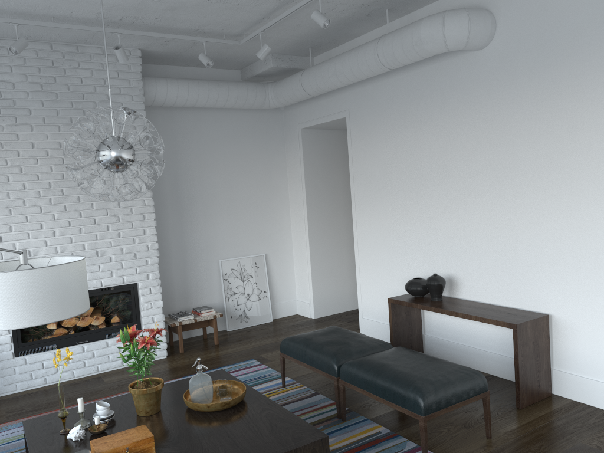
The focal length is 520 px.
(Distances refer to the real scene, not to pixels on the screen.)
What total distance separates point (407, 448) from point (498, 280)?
1.68 m

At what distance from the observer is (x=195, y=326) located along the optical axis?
5941 mm

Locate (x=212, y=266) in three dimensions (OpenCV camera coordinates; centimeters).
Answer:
(-111, 49, 643)

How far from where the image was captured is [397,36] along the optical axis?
4.39 meters

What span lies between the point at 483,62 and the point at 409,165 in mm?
1185

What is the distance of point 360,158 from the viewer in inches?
222

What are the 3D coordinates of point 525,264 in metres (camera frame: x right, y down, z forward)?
(1.74, 0.30, 4.06)

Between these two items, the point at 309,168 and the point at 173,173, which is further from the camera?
the point at 309,168

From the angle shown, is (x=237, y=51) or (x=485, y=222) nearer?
(x=485, y=222)

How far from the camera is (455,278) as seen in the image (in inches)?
184

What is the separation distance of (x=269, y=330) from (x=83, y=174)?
3942mm

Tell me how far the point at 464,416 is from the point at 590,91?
2.39 m

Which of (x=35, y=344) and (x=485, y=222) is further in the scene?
(x=35, y=344)

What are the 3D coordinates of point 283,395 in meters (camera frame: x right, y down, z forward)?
(-0.15, 1.38, 4.27)

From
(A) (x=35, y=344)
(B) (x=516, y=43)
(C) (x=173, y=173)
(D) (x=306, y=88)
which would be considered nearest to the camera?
(B) (x=516, y=43)

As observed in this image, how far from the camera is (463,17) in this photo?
13.1ft

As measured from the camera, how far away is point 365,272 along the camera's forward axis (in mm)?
5759

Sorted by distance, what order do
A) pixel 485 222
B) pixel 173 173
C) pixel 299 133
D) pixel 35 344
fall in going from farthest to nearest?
pixel 299 133, pixel 173 173, pixel 35 344, pixel 485 222

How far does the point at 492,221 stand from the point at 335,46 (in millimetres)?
2745

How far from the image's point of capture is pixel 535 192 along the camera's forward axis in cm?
393

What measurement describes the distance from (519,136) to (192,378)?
2.95 meters

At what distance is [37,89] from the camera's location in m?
4.84

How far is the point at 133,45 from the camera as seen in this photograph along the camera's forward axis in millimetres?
5201
